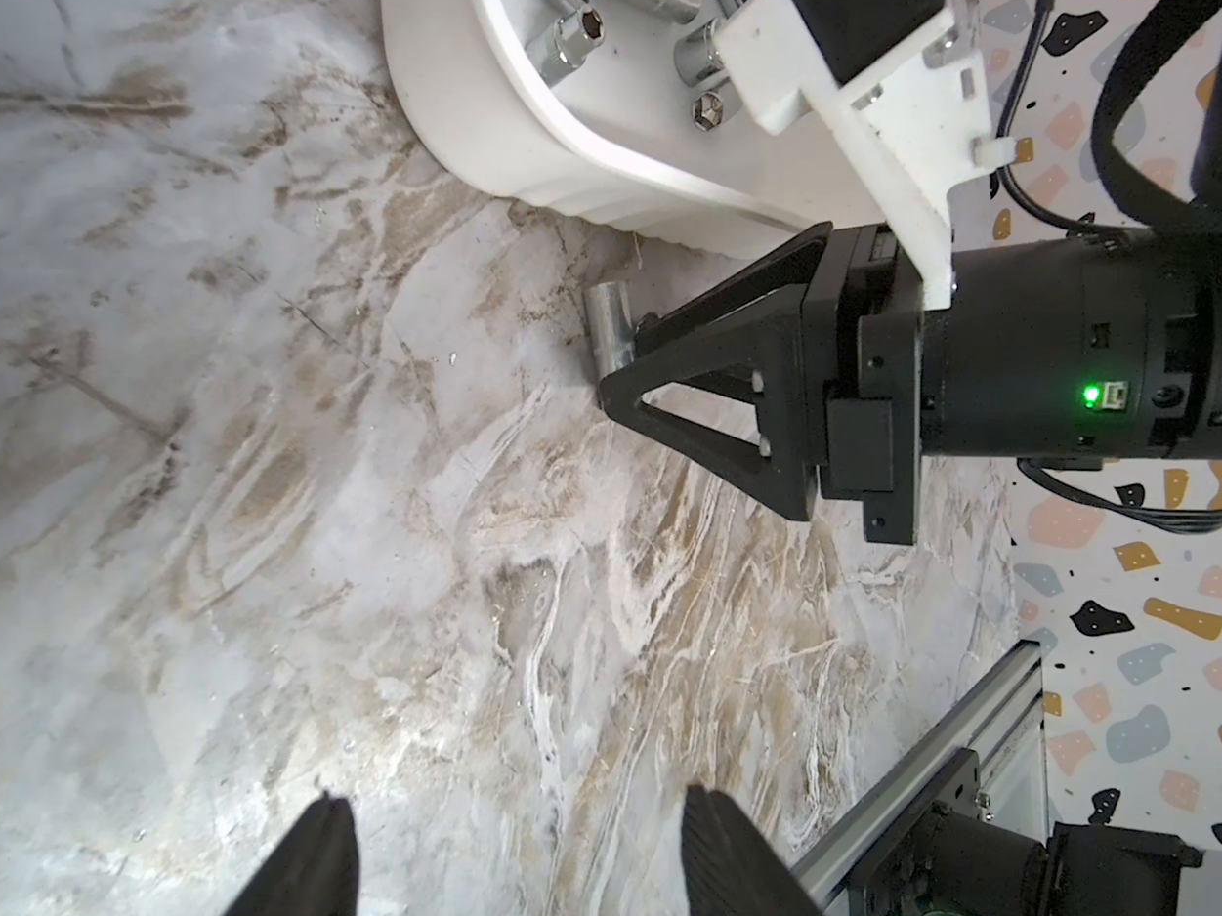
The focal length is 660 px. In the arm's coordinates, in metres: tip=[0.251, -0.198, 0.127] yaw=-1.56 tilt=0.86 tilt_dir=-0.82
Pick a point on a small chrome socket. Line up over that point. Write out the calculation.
Small chrome socket: pixel (615, 322)
Spot straight below the gripper: (259, 675)
Offset right in the picture ≈ 0.125 m
Offset up in the picture ≈ 0.109 m
Picture right, in the arm's axes = (cos(yaw), sin(yaw)) = (cos(-1.56), sin(-1.56)) = (0.011, -1.000)
Picture up, in the arm's axes = (-sin(yaw), cos(yaw)) = (1.000, 0.011)
Move = offset right * picture right + offset up * picture up = 0.125 * (0.011, -1.000) + 0.109 * (1.000, 0.011) = (0.110, -0.124) m
Target = tip + move = (0.251, -0.198) + (0.110, -0.124) = (0.361, -0.322) m
Length of the move = sqrt(0.110^2 + (-0.124)^2) = 0.166 m
Lined up before moving (within 0.02 m)? 0.166 >= 0.02, so no
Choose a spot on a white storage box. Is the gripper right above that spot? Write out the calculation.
White storage box: pixel (509, 141)
Spot straight below the gripper: (259, 675)
Offset right in the picture ≈ 0.048 m
Offset up in the picture ≈ 0.138 m
Picture right, in the arm's axes = (cos(yaw), sin(yaw)) = (cos(-1.56), sin(-1.56)) = (0.011, -1.000)
Picture up, in the arm's axes = (-sin(yaw), cos(yaw)) = (1.000, 0.011)
Move = offset right * picture right + offset up * picture up = 0.048 * (0.011, -1.000) + 0.138 * (1.000, 0.011) = (0.139, -0.046) m
Target = tip + move = (0.251, -0.198) + (0.139, -0.046) = (0.390, -0.244) m
Length of the move = sqrt(0.139^2 + (-0.046)^2) = 0.146 m
Lined up (within 0.02 m)? 0.146 >= 0.02, so no
